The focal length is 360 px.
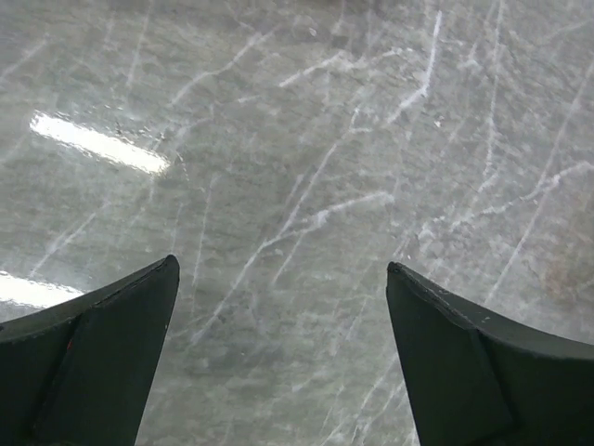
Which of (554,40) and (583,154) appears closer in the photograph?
(554,40)

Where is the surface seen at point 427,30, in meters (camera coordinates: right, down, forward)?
(0.149, -0.221, 0.407)

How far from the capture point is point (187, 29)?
0.995ft

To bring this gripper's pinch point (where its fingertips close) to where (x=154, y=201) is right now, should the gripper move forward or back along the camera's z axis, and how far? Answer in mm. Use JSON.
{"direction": "forward", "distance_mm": 149}

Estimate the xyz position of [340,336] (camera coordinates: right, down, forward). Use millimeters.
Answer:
(46, 115, 376)

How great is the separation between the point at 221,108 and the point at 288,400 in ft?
0.93

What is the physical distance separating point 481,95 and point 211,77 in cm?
33.2

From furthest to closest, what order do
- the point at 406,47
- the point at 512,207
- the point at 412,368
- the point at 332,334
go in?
the point at 512,207
the point at 406,47
the point at 332,334
the point at 412,368

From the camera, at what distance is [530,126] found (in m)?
0.48

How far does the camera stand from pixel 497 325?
84mm

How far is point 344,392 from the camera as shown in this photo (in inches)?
14.99

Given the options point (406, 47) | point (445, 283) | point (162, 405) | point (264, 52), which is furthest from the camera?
point (445, 283)

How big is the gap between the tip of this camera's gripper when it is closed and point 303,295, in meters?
0.21

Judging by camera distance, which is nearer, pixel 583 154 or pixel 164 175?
pixel 164 175

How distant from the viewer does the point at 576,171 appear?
532 millimetres

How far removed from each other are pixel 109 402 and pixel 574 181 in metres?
0.64

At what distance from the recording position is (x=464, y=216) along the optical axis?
17.36 inches

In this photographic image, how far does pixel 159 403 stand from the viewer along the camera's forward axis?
1.005 feet

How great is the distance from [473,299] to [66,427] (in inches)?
18.36

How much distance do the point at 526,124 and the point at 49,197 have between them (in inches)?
21.63

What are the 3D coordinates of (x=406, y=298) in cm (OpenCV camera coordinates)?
(3.8, 2.5, 12.3)

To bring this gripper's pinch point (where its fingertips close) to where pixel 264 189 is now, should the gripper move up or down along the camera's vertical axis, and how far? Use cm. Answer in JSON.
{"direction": "up", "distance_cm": 5.1}

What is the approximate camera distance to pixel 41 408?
0.07 meters

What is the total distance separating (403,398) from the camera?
41.3cm

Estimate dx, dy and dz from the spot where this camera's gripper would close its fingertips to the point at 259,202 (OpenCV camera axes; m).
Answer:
(-0.027, -0.039, 0.186)

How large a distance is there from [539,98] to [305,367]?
1.543 ft
